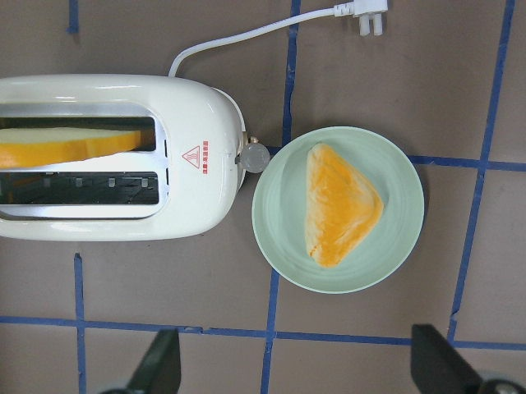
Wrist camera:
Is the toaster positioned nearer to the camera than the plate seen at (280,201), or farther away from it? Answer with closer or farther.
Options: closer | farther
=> closer
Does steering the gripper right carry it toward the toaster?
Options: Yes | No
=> No
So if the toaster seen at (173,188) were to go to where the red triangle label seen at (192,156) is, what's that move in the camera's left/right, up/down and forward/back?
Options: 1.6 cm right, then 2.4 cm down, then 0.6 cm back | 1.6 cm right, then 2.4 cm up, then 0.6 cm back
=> 1.6 cm right, then 2.4 cm up, then 0.6 cm back
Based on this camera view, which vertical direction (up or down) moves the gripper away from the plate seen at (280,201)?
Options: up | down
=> down
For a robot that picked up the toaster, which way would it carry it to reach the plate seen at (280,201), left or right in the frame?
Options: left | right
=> right
